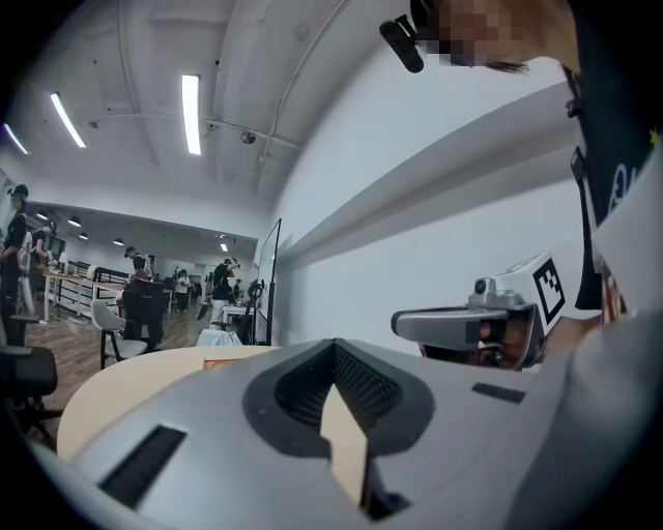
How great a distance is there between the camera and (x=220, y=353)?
0.625m

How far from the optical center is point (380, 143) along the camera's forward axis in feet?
1.730

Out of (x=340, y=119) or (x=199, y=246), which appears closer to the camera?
(x=340, y=119)

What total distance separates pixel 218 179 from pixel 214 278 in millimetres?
2083

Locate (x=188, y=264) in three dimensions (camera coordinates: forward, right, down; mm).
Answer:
(4235, -4880, 16)

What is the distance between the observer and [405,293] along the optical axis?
55.5cm

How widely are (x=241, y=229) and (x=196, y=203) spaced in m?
1.112

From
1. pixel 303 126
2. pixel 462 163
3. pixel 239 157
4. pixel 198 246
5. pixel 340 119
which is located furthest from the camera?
pixel 198 246

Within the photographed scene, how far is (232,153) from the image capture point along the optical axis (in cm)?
207.6

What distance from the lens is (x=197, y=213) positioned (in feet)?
7.990

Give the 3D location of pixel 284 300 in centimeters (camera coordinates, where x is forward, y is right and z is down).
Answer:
(189.1, -58.9, 46.2)

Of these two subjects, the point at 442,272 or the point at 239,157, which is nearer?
the point at 442,272

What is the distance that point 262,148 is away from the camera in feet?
6.693

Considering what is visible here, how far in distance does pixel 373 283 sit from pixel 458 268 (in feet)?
1.206

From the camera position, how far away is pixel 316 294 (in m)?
1.170

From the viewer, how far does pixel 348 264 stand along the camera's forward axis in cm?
88.3

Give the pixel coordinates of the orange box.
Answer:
[223,363]

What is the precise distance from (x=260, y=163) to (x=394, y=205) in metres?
2.764
